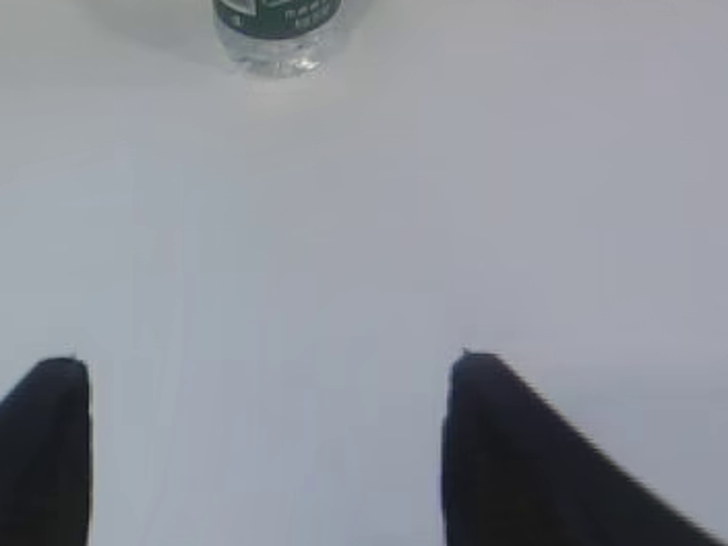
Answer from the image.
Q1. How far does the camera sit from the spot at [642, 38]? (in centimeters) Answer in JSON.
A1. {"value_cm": 47.2}

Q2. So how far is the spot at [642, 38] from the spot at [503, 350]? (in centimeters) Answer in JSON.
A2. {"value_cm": 17.7}

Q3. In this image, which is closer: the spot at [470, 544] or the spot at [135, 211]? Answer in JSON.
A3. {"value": "spot at [470, 544]"}

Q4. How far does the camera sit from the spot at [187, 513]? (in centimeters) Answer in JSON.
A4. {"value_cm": 35.0}

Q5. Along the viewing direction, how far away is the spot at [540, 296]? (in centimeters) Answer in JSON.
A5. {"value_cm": 39.8}

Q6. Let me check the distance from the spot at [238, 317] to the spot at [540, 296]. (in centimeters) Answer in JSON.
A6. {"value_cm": 11.4}

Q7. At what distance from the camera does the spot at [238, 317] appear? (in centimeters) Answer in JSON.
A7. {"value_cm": 39.0}

